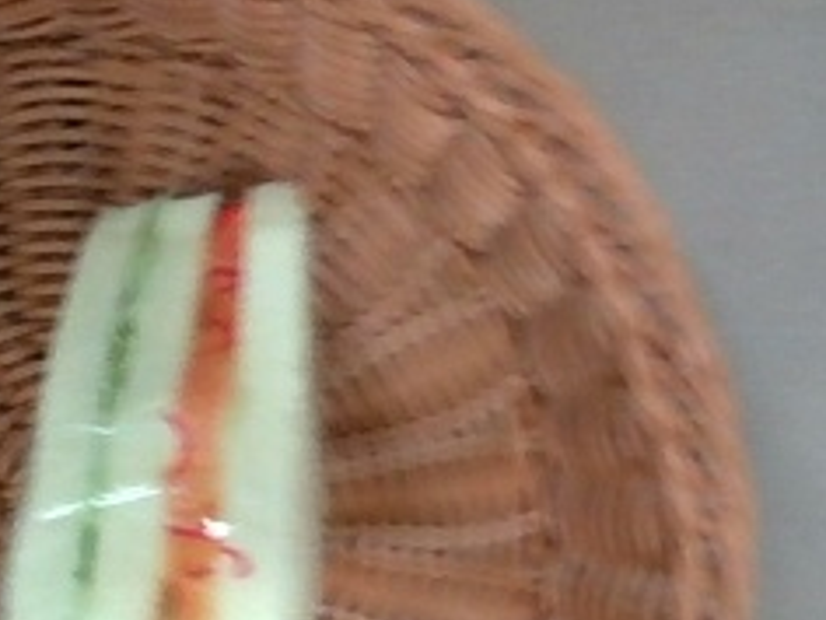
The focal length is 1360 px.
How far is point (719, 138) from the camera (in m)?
0.315
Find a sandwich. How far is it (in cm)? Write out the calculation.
Position in the image: (155, 600)
Endpoints: (1, 595), (312, 607)
Size in pixels = √((312 - 1)² + (607 - 595)²) = 311 px
Physical size ≈ 6.0 cm
Distance from the camera = focal length · physical size / size in pixels = 1360 · 6.0 / 311 = 26.2 cm
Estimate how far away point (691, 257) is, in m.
0.319
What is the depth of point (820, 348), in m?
0.320
